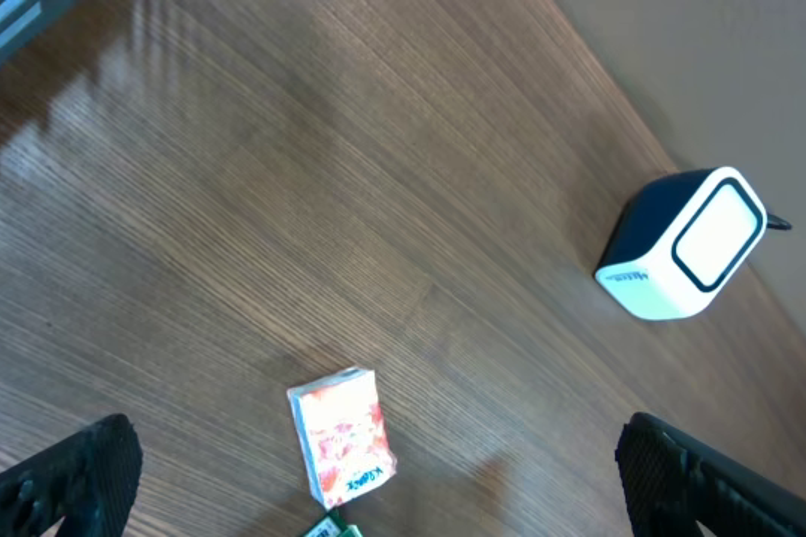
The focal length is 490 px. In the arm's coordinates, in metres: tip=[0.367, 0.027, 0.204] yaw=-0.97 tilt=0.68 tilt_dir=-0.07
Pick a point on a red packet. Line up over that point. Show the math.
Red packet: at (336, 407)
Going straight down, the gripper lands at: (214, 344)
Error right in the image ~ 0.067 m
Error up in the image ~ -0.038 m
Image right, in the arm's axes = (cos(yaw), sin(yaw)) = (cos(-0.97), sin(-0.97)) = (0.565, -0.825)
Image up, in the arm's axes = (-sin(yaw), cos(yaw)) = (0.825, 0.565)
Move = error right * image right + error up * image up = 0.067 * (0.565, -0.825) + (-0.038) * (0.825, 0.565) = (0.007, -0.077) m
Target = tip + move = (0.367, 0.027) + (0.007, -0.077) = (0.374, -0.050) m
Length of the move = sqrt(0.007**2 + (-0.077)**2) = 0.077 m
Lined up already (within 0.02 m)? 0.077 >= 0.02, so no
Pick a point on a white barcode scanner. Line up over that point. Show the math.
White barcode scanner: at (694, 223)
Going straight down, the gripper lands at: (214, 344)
Error right in the image ~ 0.359 m
Error up in the image ~ 0.094 m
Image right, in the arm's axes = (cos(yaw), sin(yaw)) = (cos(-0.97), sin(-0.97)) = (0.565, -0.825)
Image up, in the arm's axes = (-sin(yaw), cos(yaw)) = (0.825, 0.565)
Move = error right * image right + error up * image up = 0.359 * (0.565, -0.825) + 0.094 * (0.825, 0.565) = (0.280, -0.243) m
Target = tip + move = (0.367, 0.027) + (0.280, -0.243) = (0.647, -0.216) m
Length of the move = sqrt(0.280**2 + (-0.243)**2) = 0.371 m
Lined up already (within 0.02 m)? 0.371 >= 0.02, so no
